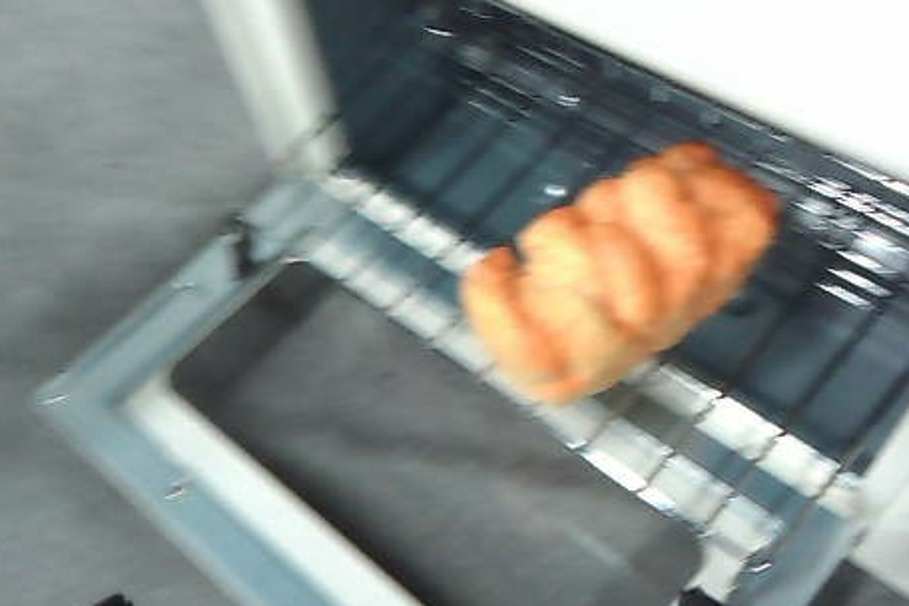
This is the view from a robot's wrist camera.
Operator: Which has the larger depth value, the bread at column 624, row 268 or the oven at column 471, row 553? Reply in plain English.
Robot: The oven is further.
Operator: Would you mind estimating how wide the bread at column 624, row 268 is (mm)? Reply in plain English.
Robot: It's about 60 millimetres across.
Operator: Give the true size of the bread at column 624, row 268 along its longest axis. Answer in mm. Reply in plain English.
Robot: close to 104 millimetres
